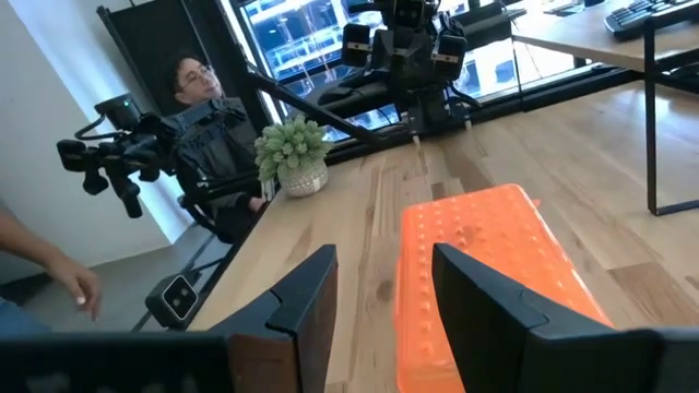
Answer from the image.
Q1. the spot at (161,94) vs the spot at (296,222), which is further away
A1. The spot at (161,94).

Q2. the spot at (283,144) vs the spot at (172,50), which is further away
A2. The spot at (172,50).

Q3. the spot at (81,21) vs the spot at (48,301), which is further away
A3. The spot at (48,301).

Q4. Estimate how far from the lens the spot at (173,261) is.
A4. About 9.5 feet.

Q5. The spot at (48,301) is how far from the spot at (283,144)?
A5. About 11.9 feet.

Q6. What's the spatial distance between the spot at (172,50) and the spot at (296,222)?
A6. About 8.9 feet.

